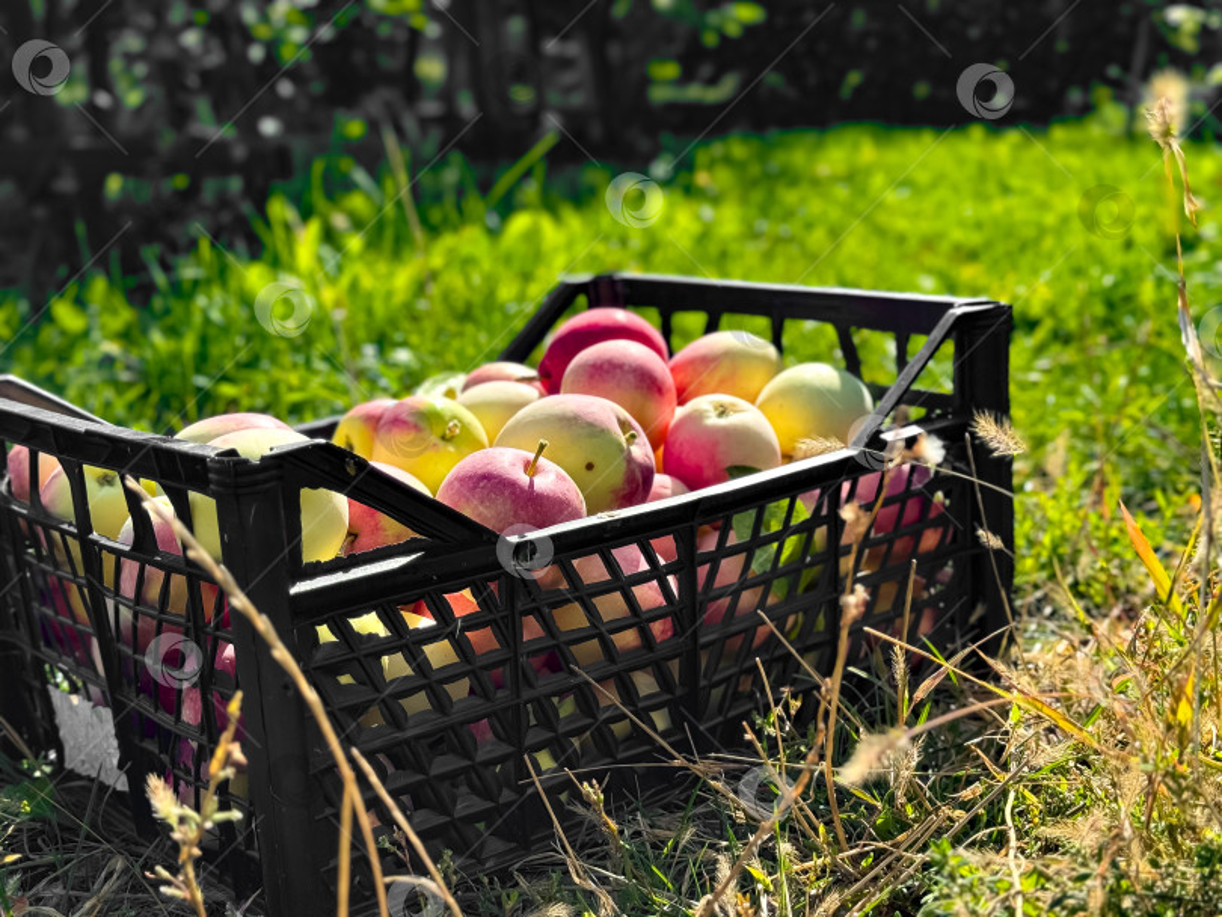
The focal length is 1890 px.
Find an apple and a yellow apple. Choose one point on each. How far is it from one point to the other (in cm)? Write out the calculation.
Apple: at (589, 447), depth ≈ 95.7 cm
Yellow apple: at (813, 404), depth ≈ 104.8 cm
Offset in the image plane ≈ 12.6 cm
Depth offset = 104.8 − 95.7 = 9.1 cm
Total distance = √(offset in the image plane² + depth offset²) = √(12.6² + 9.1²) = 15.5 cm
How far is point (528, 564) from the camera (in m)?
0.850
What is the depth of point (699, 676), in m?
0.926
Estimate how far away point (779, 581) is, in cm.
96.7
